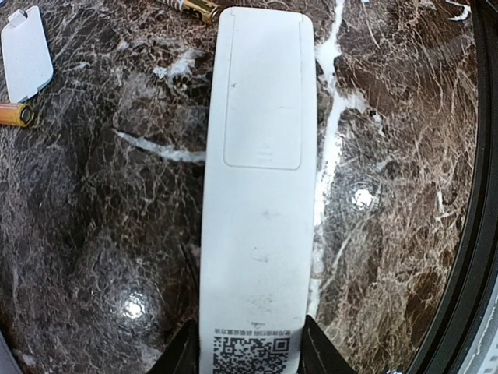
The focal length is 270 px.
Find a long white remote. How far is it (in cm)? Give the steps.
Location: (261, 132)
Edges: (204, 190), (314, 195)
Span in the image = √((314 − 204)² + (195 − 190)²) = 110 px
True span ≈ 3.3 cm
Distance from the camera = focal length × true span / span in the image = 270 × 3.3 / 110 = 8.1 cm
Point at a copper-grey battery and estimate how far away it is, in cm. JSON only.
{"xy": [14, 114], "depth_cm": 8.4}
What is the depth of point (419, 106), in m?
0.115
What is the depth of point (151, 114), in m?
0.100
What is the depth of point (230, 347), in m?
0.077
